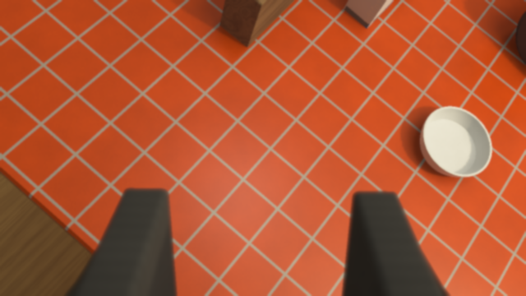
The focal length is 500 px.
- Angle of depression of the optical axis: 66 deg
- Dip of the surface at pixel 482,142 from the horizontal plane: 73 deg
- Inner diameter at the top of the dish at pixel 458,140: 0.052 metres
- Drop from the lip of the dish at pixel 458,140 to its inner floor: 0.012 metres
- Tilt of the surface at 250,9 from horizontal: 90 deg
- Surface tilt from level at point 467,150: 0 deg
